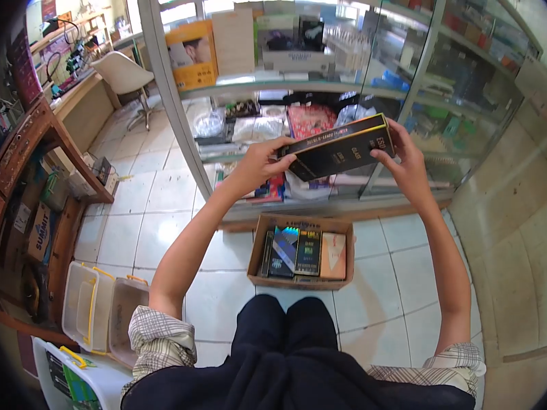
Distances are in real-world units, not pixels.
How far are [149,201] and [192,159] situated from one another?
2.360 ft

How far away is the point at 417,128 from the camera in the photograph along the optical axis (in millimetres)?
631

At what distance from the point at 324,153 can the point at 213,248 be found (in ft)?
2.439

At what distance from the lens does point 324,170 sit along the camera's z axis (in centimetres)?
34.9

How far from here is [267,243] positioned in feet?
2.664

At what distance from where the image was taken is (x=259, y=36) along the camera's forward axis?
0.415 m

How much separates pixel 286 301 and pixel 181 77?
778mm

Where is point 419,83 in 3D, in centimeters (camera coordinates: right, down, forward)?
(35.9, -30.4, 36.2)

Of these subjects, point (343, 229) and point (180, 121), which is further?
point (343, 229)

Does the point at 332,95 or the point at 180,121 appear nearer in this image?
the point at 180,121

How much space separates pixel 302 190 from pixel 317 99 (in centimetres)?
35.3

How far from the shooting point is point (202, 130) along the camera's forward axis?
1.928 ft

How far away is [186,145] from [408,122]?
71.9 centimetres

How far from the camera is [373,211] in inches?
35.36

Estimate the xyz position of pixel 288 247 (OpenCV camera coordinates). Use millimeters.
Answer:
(55, 162, 790)

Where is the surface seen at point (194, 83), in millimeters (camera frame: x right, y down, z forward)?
(-183, -273, 393)

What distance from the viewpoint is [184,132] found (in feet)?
1.512

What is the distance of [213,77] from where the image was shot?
39.3cm

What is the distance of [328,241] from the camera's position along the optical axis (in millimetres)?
792

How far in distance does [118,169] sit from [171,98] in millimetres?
1358
